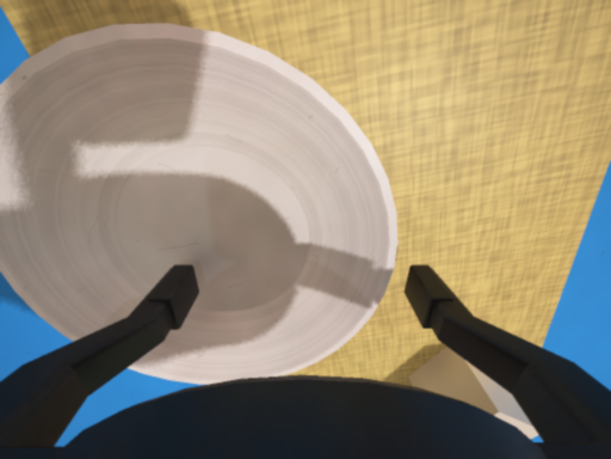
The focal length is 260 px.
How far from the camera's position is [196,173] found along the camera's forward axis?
3.87 inches

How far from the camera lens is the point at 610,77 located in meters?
0.093

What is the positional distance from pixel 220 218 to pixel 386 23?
9.1 centimetres

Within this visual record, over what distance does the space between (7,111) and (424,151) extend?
133mm

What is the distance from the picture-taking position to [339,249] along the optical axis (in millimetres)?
109

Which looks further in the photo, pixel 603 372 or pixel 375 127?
pixel 603 372

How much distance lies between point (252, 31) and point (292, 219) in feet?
0.217

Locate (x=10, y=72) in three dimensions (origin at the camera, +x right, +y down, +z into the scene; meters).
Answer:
(-0.099, -0.053, 0.086)

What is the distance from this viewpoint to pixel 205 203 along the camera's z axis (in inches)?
4.10

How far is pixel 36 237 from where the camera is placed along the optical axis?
9.4 cm

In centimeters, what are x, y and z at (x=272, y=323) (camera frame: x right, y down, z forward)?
(-1.7, 4.8, 13.0)

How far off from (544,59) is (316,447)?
0.133 metres

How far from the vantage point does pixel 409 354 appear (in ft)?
0.529

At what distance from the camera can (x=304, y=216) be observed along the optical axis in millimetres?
109

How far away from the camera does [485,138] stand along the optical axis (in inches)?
3.99

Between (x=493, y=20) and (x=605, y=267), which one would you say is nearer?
(x=493, y=20)

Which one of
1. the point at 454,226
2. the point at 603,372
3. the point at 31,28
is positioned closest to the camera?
the point at 31,28

